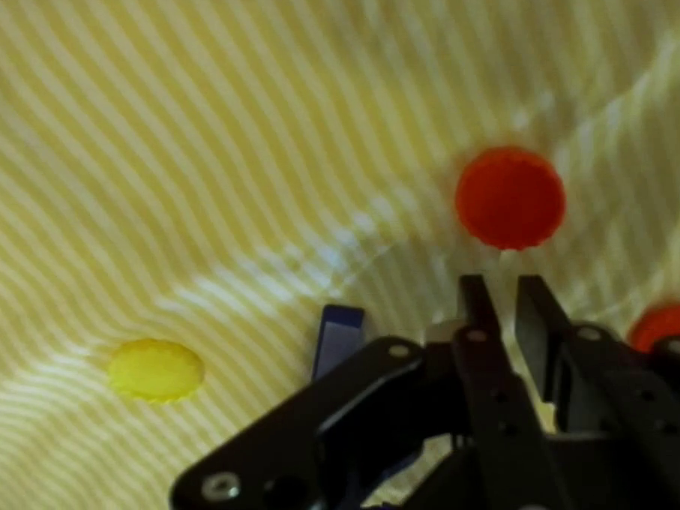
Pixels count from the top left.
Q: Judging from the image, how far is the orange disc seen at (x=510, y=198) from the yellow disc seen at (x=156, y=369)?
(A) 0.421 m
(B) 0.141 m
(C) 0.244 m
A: (B) 0.141 m
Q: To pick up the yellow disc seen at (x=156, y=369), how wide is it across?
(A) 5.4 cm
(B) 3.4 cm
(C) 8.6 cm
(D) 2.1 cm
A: (B) 3.4 cm
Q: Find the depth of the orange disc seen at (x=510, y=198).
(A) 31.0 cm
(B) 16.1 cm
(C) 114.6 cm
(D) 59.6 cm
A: (B) 16.1 cm
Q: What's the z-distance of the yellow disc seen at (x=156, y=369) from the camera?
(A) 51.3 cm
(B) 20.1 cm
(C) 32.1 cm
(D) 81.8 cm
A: (B) 20.1 cm
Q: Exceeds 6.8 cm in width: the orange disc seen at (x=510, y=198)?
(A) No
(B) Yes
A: (A) No
